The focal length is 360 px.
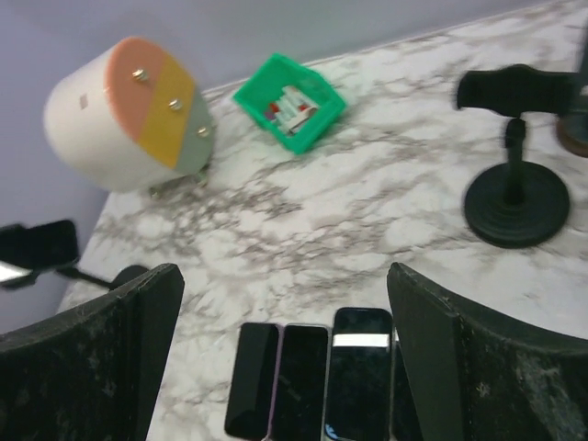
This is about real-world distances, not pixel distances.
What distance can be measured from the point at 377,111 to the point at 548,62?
0.24 meters

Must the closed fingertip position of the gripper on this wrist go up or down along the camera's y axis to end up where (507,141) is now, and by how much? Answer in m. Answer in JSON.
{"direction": "up", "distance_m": 0.094}

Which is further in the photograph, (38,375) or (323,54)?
(323,54)

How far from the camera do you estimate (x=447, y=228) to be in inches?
17.92

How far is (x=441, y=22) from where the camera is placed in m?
0.60

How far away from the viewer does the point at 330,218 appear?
0.54m

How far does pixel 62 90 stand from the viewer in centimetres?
60.0

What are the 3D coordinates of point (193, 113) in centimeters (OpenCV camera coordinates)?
(-19.8, -21.0, 68.8)

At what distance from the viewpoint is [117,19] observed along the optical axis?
2.416ft

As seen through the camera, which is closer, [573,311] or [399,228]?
[573,311]

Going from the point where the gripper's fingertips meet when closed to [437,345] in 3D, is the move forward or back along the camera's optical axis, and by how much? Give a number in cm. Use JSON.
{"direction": "back", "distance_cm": 5.4}

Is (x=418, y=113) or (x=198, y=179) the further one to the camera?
(x=198, y=179)

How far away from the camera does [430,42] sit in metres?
0.60

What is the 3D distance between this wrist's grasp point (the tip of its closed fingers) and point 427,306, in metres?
0.06

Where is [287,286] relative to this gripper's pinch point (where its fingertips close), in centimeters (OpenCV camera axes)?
(-0.8, 7.3, 37.9)

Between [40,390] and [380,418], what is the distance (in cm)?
39.5

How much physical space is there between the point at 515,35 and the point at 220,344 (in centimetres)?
64.0

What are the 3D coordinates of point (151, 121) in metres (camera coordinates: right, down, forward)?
(-0.240, -0.167, 0.589)

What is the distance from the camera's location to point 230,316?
1.808ft

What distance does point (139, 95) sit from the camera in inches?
22.72

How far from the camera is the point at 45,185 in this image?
31.38 inches

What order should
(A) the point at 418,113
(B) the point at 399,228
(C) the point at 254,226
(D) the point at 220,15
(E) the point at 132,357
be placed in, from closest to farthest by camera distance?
(E) the point at 132,357 < (B) the point at 399,228 < (A) the point at 418,113 < (C) the point at 254,226 < (D) the point at 220,15

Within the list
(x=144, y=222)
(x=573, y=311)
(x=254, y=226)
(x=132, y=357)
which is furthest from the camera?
(x=144, y=222)

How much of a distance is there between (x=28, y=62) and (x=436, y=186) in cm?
87.8

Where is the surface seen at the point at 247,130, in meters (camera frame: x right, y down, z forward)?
(-0.099, -0.188, 0.726)

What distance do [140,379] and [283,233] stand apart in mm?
466

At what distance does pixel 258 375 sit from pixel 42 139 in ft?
2.36
